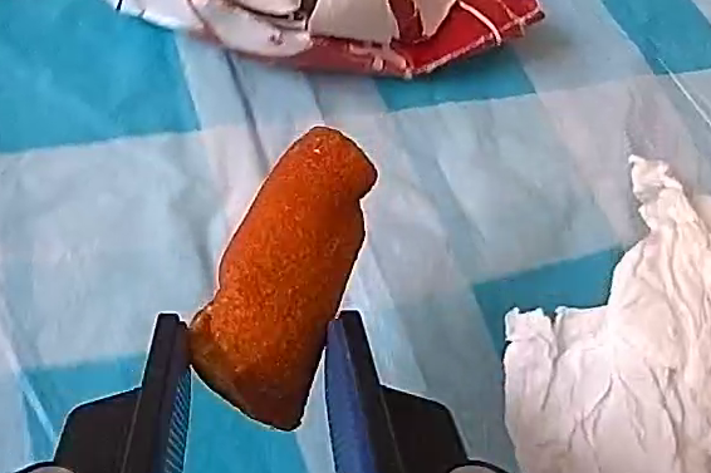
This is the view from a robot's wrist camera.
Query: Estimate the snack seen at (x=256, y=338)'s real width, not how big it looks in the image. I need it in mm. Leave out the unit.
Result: 21
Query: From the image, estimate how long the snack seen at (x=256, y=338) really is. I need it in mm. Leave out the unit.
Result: 50
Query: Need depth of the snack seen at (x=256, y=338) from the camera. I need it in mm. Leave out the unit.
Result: 118
